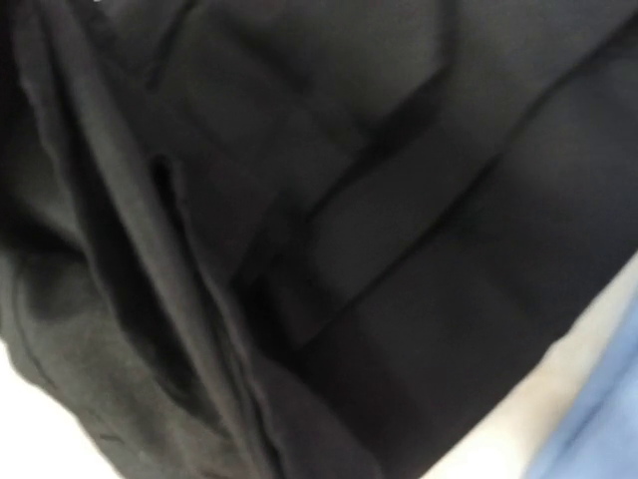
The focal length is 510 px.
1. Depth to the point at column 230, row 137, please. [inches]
7.7 in
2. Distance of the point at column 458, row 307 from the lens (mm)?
165 mm
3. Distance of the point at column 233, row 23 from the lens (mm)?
198 mm
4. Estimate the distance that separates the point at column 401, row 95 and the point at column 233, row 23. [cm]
7.9 cm
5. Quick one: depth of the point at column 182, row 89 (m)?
0.208 m
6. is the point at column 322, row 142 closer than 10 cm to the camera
nope
